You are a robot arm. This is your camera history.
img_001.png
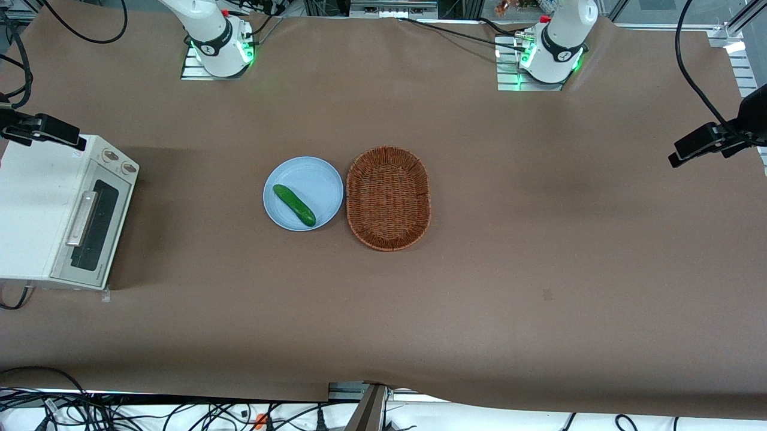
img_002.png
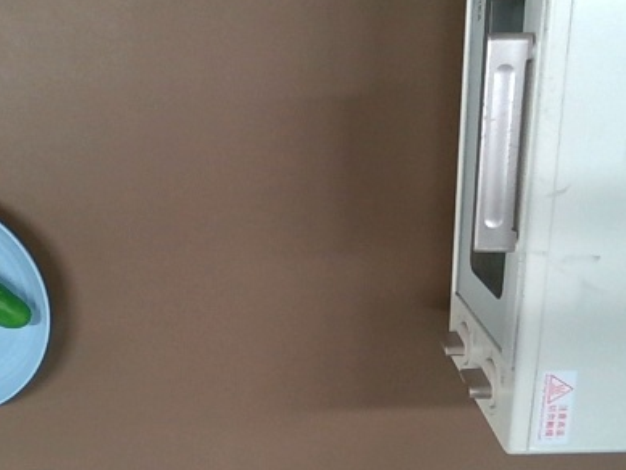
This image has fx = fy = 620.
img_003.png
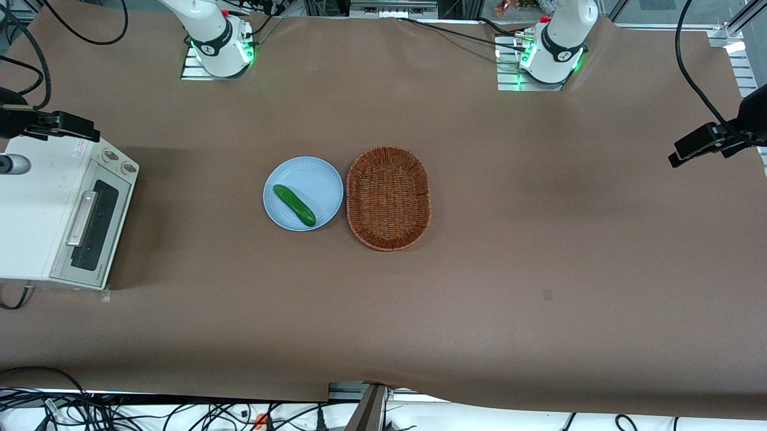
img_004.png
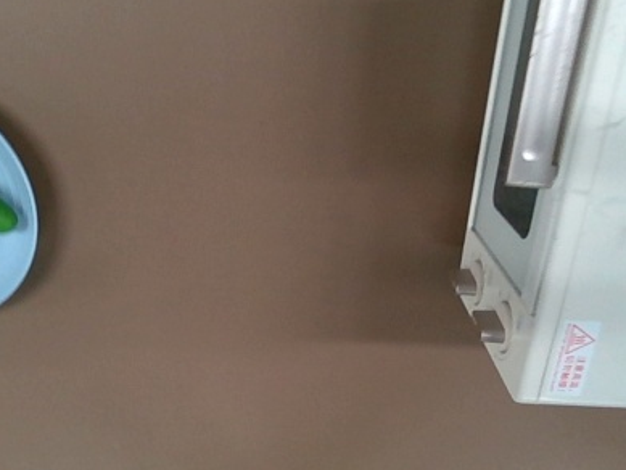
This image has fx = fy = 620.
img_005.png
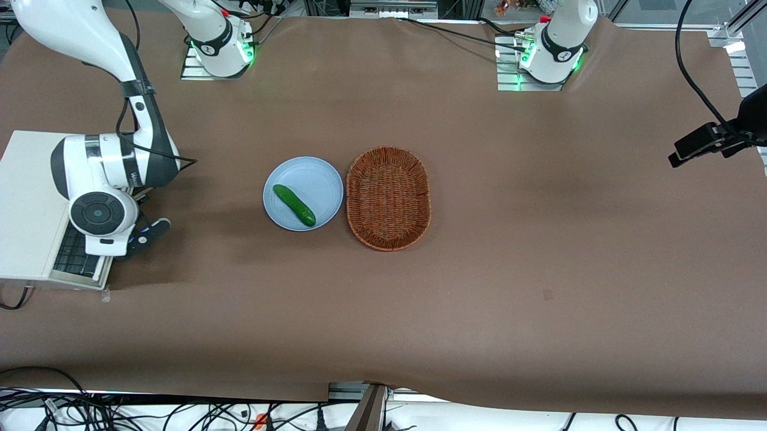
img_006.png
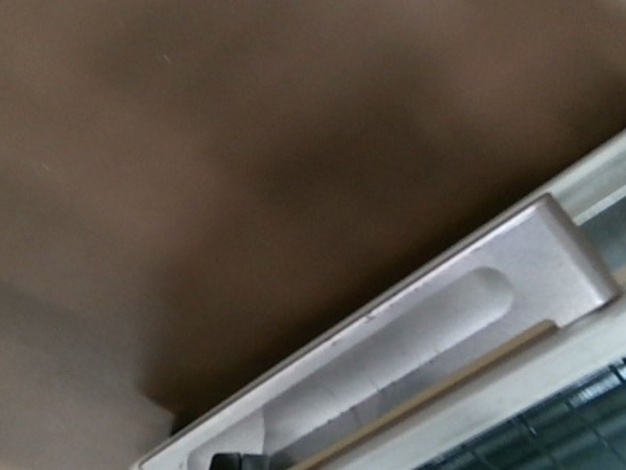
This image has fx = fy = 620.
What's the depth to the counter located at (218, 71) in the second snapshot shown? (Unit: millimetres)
I'd estimate 550 millimetres.

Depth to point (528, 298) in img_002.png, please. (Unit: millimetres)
Roughly 395 millimetres.

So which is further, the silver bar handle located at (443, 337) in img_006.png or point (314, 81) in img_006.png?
The farther one is point (314, 81) in img_006.png.

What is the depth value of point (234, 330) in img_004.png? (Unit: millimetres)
607 millimetres from the camera.

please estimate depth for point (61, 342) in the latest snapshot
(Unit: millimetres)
Point (61, 342) in the latest snapshot sits about 326 millimetres away.

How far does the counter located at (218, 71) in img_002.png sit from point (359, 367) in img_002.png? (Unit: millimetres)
It's about 316 millimetres.

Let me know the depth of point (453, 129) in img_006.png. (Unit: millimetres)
The depth is 287 millimetres.

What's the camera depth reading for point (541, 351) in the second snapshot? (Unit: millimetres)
It's 404 millimetres away.

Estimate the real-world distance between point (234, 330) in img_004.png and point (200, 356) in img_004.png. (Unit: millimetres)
They're about 46 millimetres apart.

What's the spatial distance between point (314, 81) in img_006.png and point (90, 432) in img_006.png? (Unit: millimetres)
Roughly 261 millimetres in a straight line.

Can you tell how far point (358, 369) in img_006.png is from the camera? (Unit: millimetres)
242 millimetres.

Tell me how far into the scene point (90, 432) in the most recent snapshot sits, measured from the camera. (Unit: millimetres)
Somewhere near 377 millimetres.

